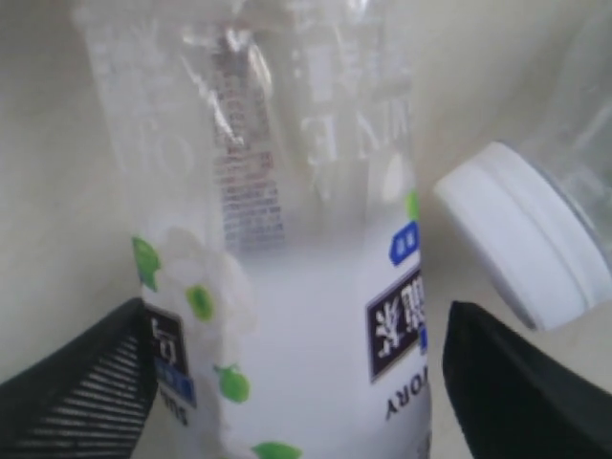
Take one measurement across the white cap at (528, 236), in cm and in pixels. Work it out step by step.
Actual span ≈ 3.7 cm
Opposite edges: (475, 155), (579, 315)
Span in the image = sqrt((579 - 475)^2 + (315 - 155)^2) = 191 px
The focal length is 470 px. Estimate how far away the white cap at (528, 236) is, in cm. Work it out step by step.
Distance = focal length * actual span / span in the image = 470 * 3.7 / 191 = 9.1 cm
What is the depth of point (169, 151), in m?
0.077
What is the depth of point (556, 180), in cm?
8.8
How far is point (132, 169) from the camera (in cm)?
8.2
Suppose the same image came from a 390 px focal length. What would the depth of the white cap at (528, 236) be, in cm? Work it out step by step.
Distance = focal length * actual span / span in the image = 390 * 3.7 / 191 = 7.6 cm
